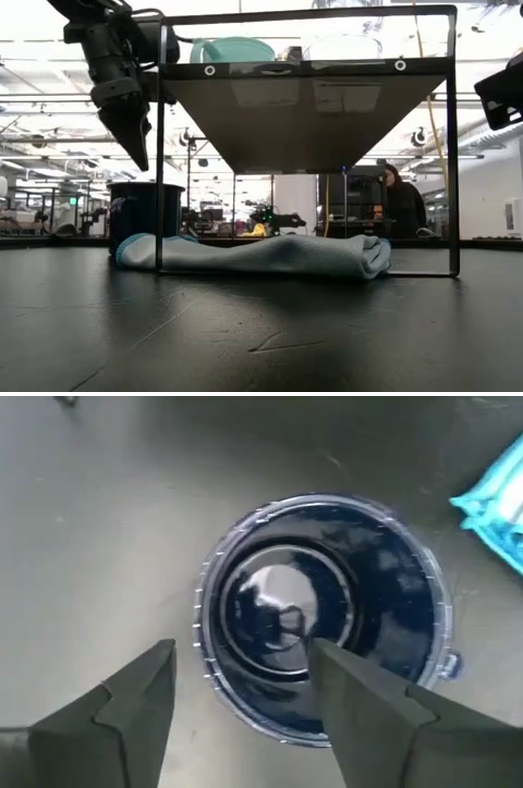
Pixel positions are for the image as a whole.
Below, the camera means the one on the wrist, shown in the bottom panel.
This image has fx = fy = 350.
Is it a move to the right to line the TCP up with the navy mug seen at [323, 630]? True or false?
True
how much further does the gripper need to advance to be level with the navy mug seen at [323, 630]
Still 93mm.
